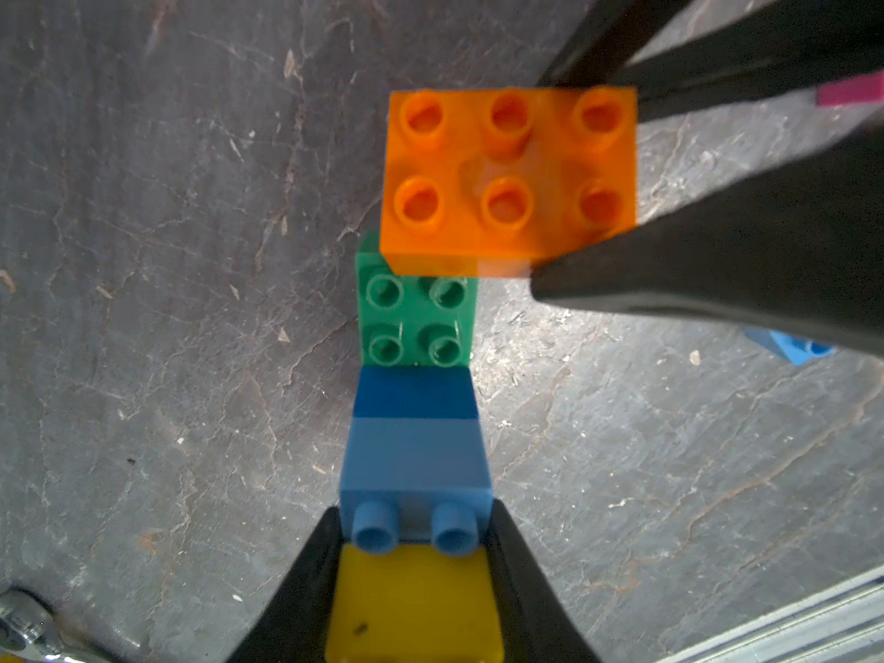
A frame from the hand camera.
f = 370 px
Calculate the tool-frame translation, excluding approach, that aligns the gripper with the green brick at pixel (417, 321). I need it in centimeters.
Right by 0.2 cm, up by 4.3 cm.
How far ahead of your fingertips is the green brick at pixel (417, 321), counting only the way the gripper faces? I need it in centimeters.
Around 2.6 cm.
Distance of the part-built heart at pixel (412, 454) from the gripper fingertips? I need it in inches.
Around 1.1 in.
